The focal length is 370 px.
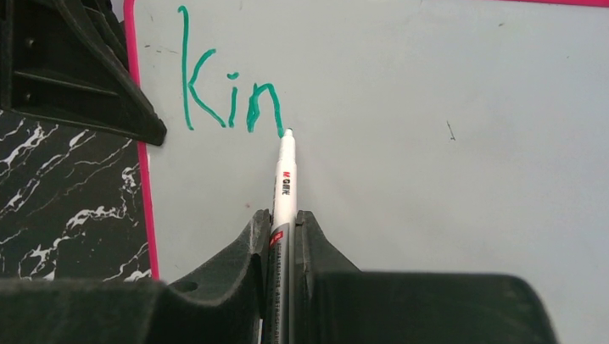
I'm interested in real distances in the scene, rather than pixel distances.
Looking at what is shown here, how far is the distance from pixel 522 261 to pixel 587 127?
0.081 meters

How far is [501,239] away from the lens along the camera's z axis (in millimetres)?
208

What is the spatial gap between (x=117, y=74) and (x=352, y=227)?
0.158 meters

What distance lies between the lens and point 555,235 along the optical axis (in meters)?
0.202

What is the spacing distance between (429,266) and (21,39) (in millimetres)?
252

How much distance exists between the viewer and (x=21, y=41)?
181 mm

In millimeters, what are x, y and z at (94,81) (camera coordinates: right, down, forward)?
(-116, -50, 202)

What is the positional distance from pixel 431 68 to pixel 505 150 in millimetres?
58

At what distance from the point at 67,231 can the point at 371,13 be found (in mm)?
395

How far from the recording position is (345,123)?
0.200 m

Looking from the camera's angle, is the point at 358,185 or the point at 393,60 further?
the point at 358,185

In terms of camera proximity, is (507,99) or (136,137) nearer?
(507,99)

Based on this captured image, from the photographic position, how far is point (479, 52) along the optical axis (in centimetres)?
17.7

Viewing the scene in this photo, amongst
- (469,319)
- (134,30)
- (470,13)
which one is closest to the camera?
(469,319)

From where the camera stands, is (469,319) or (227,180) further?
(227,180)

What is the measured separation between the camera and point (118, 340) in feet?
0.100

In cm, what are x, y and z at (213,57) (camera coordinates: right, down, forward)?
(-5.0, -6.3, 20.0)

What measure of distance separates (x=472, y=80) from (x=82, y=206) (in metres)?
0.422

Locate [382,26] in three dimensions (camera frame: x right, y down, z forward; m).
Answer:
(0.038, -0.071, 0.180)

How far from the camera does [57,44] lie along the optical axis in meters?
0.191

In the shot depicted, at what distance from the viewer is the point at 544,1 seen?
16.5cm

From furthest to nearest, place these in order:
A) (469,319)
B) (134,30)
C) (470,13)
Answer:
(134,30) → (470,13) → (469,319)

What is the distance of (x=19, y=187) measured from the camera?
1.428ft
